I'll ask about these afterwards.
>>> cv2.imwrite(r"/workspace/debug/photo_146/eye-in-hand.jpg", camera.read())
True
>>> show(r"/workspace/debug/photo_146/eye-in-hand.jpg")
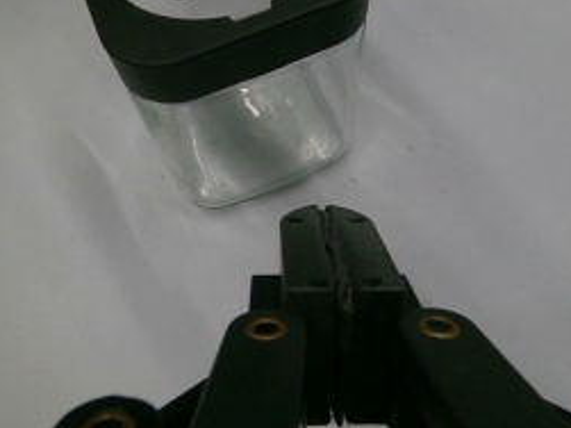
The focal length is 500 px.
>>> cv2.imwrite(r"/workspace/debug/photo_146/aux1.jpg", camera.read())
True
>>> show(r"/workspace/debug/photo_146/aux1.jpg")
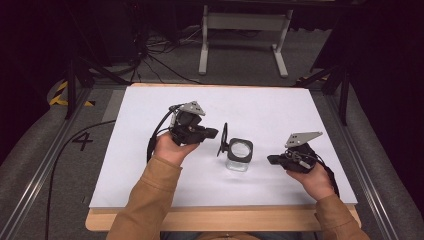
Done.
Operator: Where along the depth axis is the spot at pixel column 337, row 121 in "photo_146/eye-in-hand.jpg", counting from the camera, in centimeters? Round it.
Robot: Roughly 20 cm.
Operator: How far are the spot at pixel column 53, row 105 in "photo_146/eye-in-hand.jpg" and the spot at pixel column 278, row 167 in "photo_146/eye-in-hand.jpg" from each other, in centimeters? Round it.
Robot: Roughly 10 cm.
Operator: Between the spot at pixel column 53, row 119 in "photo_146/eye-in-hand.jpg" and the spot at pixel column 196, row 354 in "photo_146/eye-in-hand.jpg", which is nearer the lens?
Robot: The spot at pixel column 196, row 354 in "photo_146/eye-in-hand.jpg".
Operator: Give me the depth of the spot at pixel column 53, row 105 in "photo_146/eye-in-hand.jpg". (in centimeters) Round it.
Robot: Roughly 21 cm.
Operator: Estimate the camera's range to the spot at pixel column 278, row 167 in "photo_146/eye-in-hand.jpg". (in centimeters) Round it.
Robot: Roughly 19 cm.
